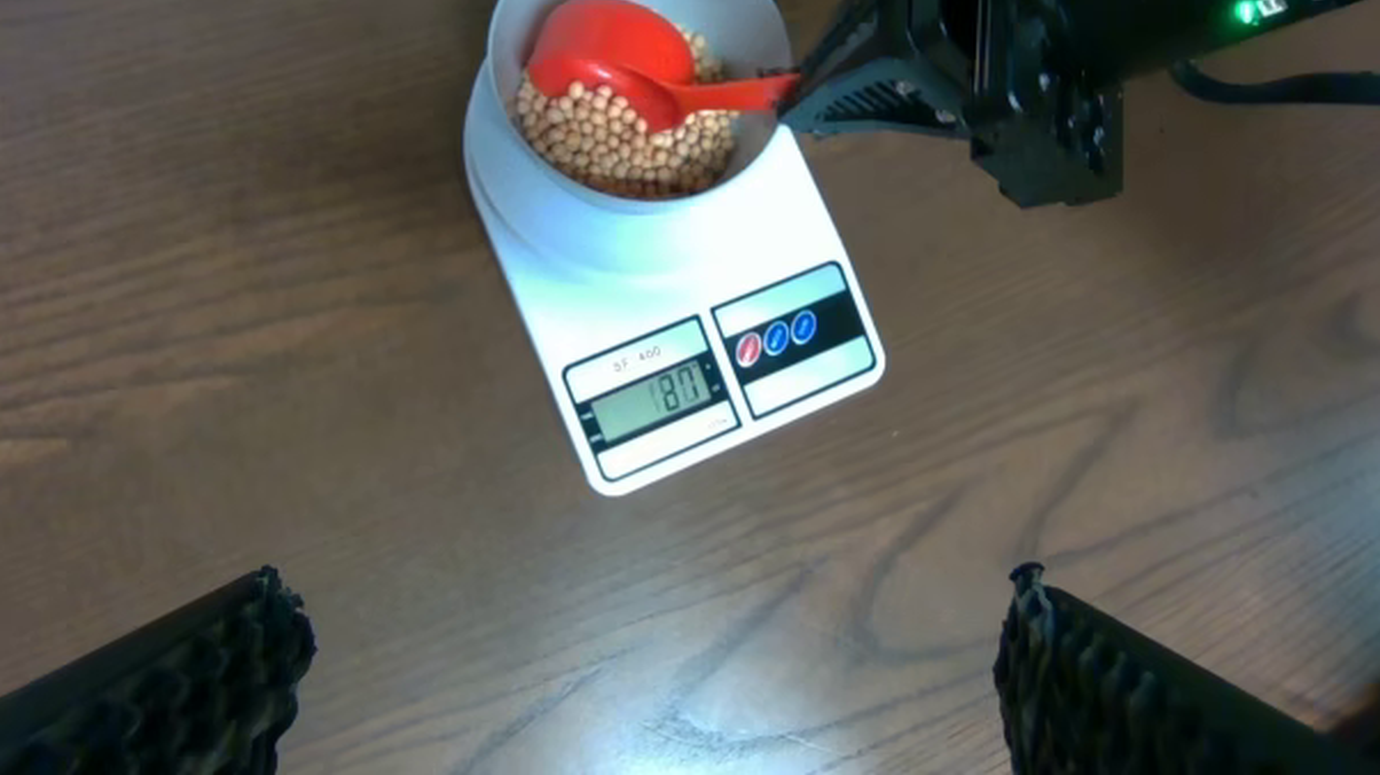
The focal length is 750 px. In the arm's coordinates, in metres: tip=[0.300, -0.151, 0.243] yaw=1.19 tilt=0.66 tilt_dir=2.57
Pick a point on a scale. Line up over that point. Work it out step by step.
Scale: pixel (695, 317)
Spot straight below the gripper: (575, 539)
Offset right in the image ≈ 0.050 m
Offset up in the image ≈ 0.100 m
Image right, in the arm's axes = (cos(yaw), sin(yaw)) = (cos(1.19), sin(1.19)) = (0.372, 0.928)
Image up, in the arm's axes = (-sin(yaw), cos(yaw)) = (-0.928, 0.372)
Move = offset right · image right + offset up · image up = 0.050 · (0.372, 0.928) + 0.100 · (-0.928, 0.372) = (-0.074, 0.084) m
New position = tip + move = (0.300, -0.151) + (-0.074, 0.084) = (0.226, -0.067) m
Distance to move = √((-0.074)² + 0.084²) = 0.112 m
Already lined up (within 0.02 m)? 0.112 ≥ 0.02, so no
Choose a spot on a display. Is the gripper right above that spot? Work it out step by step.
Display: pixel (670, 393)
Spot straight below the gripper: (575, 539)
Offset right in the image ≈ 0.040 m
Offset up in the image ≈ 0.065 m
Image right, in the arm's axes = (cos(yaw), sin(yaw)) = (cos(1.19), sin(1.19)) = (0.372, 0.928)
Image up, in the arm's axes = (-sin(yaw), cos(yaw)) = (-0.928, 0.372)
Move = offset right · image right + offset up · image up = 0.040 · (0.372, 0.928) + 0.065 · (-0.928, 0.372) = (-0.045, 0.061) m
New position = tip + move = (0.300, -0.151) + (-0.045, 0.061) = (0.255, -0.090) m
Distance to move = √((-0.045)² + 0.061²) = 0.076 m
Lined up (within 0.02 m)? 0.076 ≥ 0.02, so no
